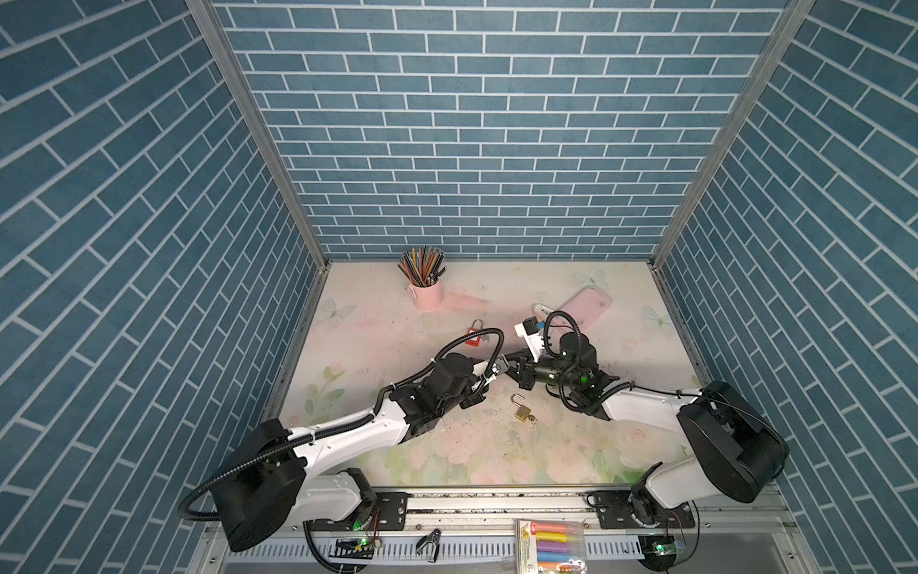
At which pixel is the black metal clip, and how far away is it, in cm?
(433, 537), 70.8 cm
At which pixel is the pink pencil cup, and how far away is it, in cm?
(429, 299), 106.7 cm
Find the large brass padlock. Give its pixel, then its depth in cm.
(522, 413), 88.2 cm
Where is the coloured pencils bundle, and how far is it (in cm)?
(423, 266), 105.4 cm
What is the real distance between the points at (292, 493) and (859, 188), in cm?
100.0
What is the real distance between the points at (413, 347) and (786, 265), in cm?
91.6
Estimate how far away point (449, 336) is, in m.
1.042
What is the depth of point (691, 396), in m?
0.505
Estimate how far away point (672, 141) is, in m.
0.949
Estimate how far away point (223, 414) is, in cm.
77.9
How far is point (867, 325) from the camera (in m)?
0.600
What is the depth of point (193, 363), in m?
0.699
